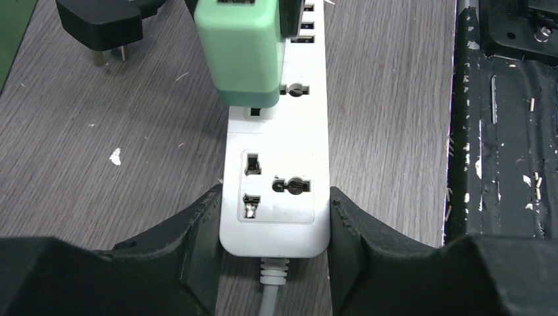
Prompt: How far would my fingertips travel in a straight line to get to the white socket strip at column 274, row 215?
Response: 2.7 cm

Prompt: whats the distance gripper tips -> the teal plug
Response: 8.7 cm

